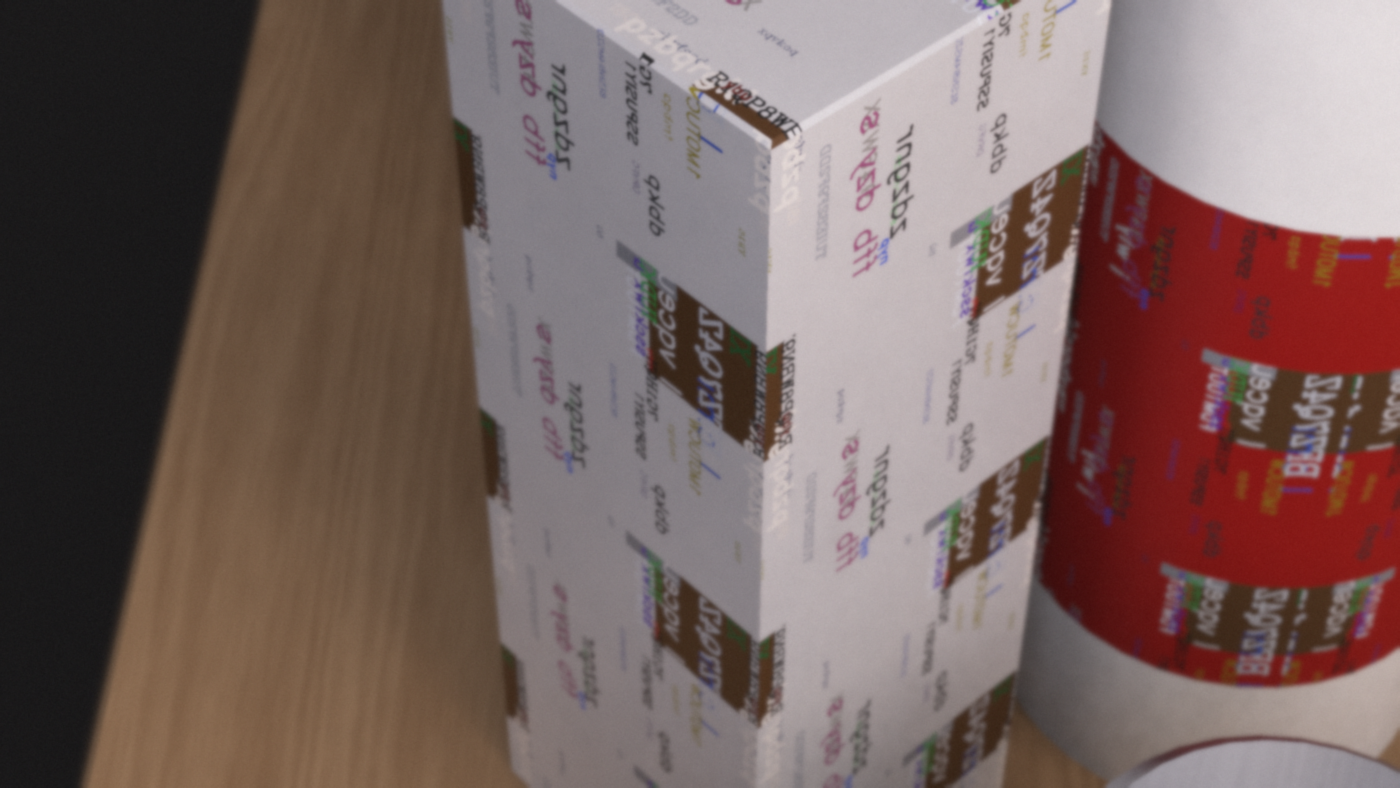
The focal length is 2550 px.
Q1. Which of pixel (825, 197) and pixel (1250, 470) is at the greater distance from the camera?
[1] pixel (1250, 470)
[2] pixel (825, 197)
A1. [1]

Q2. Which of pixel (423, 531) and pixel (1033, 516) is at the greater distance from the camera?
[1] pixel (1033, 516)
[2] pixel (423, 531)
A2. [2]

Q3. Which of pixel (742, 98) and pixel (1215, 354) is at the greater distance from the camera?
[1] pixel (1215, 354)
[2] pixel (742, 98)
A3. [1]

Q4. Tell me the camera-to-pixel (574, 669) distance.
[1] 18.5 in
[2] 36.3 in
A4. [1]

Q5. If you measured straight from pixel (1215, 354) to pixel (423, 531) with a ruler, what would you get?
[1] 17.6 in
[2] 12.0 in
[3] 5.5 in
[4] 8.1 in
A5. [4]

